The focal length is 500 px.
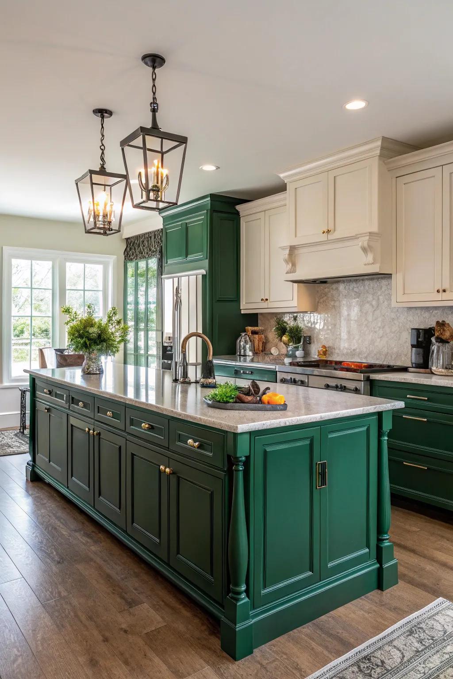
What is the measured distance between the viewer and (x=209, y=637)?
6.89 ft

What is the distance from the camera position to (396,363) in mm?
4324

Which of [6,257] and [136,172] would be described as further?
[6,257]

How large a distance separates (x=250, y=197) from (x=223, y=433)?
4.12 metres

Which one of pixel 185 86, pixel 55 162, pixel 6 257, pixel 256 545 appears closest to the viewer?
pixel 256 545

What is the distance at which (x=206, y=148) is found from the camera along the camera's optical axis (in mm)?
4074

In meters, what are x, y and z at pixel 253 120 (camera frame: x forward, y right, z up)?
(3.54, 0.19, 1.53)

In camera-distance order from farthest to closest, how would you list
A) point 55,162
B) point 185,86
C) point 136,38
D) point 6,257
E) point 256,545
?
point 6,257
point 55,162
point 185,86
point 136,38
point 256,545

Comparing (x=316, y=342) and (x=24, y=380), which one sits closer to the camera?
(x=316, y=342)

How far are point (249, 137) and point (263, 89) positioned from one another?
79cm

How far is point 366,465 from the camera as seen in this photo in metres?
2.45

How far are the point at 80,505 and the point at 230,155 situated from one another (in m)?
2.97

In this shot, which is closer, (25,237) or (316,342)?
(316,342)

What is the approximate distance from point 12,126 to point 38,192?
76.5 inches

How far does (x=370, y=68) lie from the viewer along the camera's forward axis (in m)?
2.80

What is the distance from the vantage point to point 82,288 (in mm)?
7395

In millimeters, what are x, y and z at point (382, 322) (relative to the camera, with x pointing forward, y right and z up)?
(4441, 1376, 154)

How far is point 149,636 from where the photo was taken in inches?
83.0

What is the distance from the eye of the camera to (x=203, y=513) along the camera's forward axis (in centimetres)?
218

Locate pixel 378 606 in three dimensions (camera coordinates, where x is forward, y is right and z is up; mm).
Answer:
(2334, 704, -1234)

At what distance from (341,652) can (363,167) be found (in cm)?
333

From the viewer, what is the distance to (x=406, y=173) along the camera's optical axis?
12.6 feet

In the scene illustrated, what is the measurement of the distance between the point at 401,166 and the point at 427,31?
1.46m
